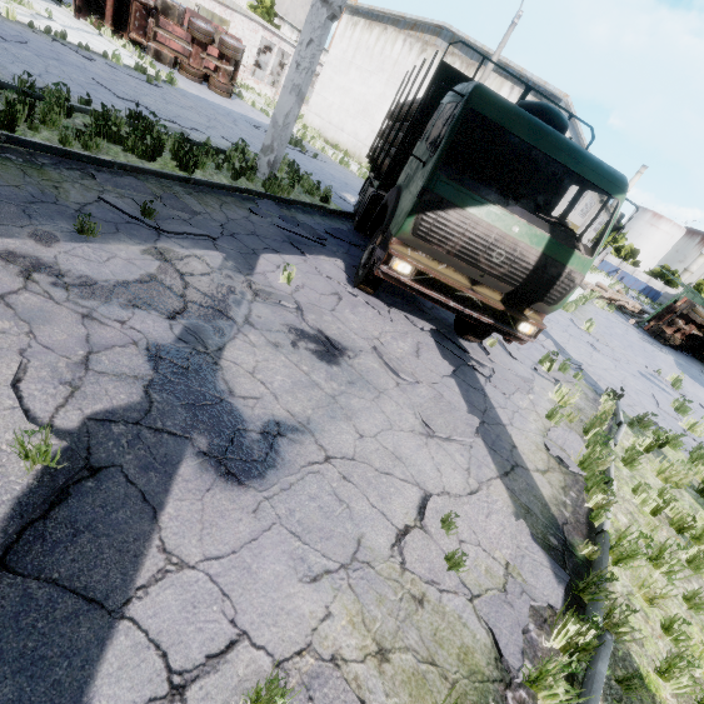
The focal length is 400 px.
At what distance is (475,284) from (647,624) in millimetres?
4432

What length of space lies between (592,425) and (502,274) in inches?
131

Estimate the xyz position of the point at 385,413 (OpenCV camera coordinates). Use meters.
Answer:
(0.40, 0.73, 4.80)

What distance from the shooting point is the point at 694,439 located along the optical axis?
10349mm

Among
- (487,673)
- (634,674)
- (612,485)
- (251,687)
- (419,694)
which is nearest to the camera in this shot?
(251,687)

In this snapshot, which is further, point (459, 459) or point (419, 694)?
point (459, 459)

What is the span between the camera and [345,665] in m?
2.45

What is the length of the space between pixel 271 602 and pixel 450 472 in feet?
8.29

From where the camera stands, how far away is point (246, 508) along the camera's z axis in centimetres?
296

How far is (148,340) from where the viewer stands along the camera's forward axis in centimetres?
387

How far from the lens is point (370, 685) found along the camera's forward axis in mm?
2427

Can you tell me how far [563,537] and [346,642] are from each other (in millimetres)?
3069

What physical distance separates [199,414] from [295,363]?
1.51 meters

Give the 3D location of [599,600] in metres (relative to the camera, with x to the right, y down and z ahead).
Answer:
(2.25, 2.26, 3.71)

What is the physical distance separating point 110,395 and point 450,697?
320 centimetres

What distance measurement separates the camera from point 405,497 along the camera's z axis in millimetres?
3833

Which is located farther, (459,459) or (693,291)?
(693,291)

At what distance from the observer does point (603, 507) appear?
5.17 metres

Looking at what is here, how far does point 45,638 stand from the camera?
1.89 meters

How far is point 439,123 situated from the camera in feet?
22.9

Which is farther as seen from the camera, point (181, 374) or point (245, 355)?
point (245, 355)

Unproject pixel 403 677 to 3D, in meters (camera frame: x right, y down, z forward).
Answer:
(0.32, 2.04, 2.55)

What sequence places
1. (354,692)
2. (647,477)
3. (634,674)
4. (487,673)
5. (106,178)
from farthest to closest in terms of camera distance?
(647,477), (106,178), (634,674), (487,673), (354,692)
